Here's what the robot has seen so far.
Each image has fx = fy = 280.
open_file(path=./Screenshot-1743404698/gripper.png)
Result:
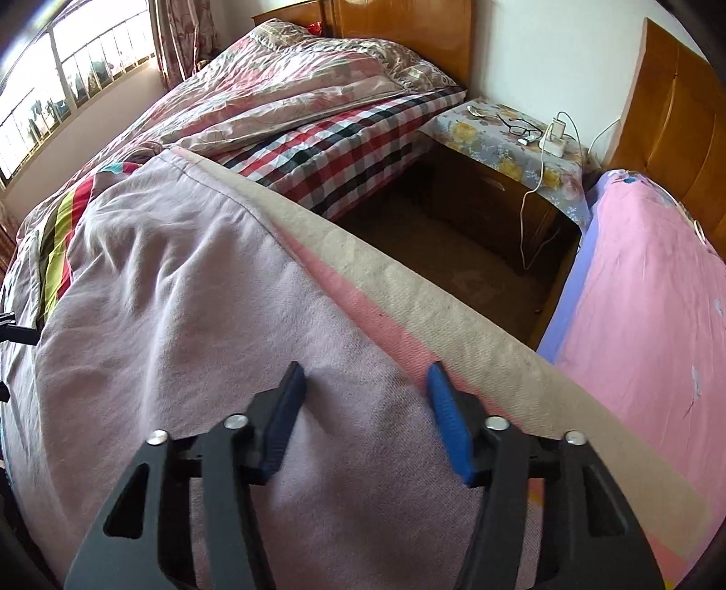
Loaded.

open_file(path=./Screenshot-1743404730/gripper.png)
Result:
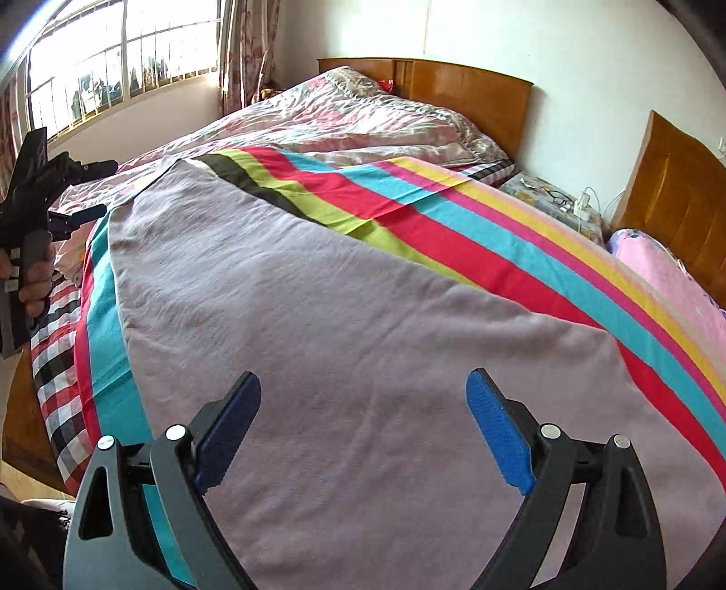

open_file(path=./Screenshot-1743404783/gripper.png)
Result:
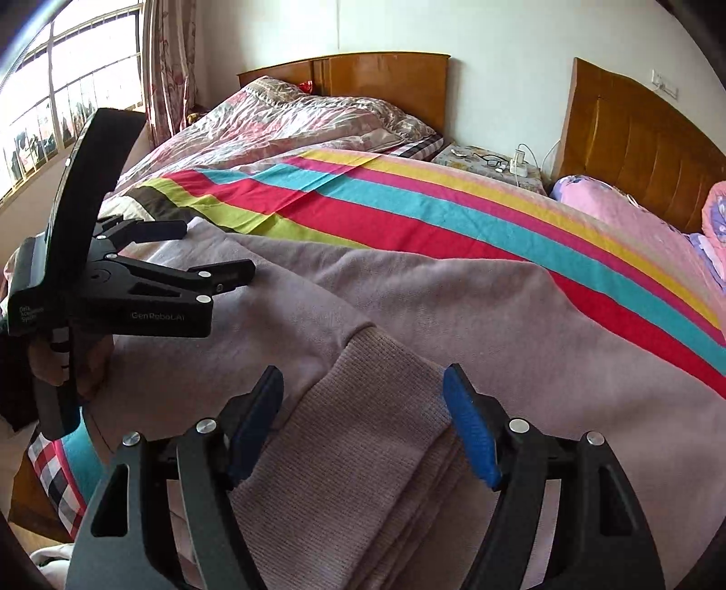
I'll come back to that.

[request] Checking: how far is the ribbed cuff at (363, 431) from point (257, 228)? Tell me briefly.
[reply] About 23.1cm apart.
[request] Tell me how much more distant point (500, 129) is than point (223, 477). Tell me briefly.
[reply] About 101.7cm further away.
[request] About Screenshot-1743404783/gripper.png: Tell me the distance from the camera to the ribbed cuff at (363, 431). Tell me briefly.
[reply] Maybe 10.0cm.
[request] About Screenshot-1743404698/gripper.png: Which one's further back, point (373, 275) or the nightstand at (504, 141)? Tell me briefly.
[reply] I'd go with the nightstand at (504, 141).
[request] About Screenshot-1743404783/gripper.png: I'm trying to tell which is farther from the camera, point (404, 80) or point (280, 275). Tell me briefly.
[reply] It's point (404, 80).
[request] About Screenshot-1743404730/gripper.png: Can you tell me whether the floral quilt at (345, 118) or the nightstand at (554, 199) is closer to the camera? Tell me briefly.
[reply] That would be the nightstand.
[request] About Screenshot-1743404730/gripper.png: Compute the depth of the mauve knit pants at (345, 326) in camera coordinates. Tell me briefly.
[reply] 17.8cm or so.
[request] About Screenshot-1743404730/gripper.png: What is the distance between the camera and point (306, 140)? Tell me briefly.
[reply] It's about 80.1cm away.
